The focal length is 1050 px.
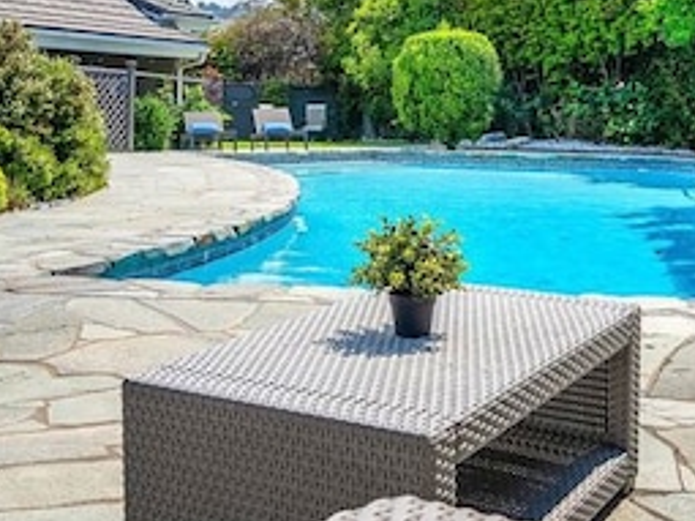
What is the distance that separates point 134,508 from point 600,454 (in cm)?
121

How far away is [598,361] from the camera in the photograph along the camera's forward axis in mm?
2532

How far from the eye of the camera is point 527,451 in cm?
278

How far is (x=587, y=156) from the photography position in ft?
53.1

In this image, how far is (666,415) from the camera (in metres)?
3.43

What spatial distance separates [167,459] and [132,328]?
2.64 m

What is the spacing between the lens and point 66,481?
2.98 metres

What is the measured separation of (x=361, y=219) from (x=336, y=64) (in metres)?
12.5

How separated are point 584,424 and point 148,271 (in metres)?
4.42

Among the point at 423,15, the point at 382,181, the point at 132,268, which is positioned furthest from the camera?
the point at 423,15

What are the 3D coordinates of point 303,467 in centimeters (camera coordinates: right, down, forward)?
(-8, 38, 197)

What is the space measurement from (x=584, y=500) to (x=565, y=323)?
1.43 feet

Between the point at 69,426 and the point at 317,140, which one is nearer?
the point at 69,426

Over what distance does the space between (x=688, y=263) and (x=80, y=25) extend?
38.6 ft

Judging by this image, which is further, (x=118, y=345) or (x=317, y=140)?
(x=317, y=140)

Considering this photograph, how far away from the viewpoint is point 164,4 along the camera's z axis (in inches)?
809

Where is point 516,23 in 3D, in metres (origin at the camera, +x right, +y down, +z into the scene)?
(3.10, -4.33, 18.97)

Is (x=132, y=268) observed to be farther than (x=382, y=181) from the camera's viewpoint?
No

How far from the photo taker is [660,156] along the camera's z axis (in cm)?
1541

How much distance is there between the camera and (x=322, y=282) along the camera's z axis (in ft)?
24.9

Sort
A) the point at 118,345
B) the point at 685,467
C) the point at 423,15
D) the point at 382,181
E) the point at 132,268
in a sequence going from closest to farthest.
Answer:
the point at 685,467, the point at 118,345, the point at 132,268, the point at 382,181, the point at 423,15

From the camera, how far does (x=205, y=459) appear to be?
82.2 inches

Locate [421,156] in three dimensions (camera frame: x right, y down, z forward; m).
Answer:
(1.22, -1.69, 17.06)
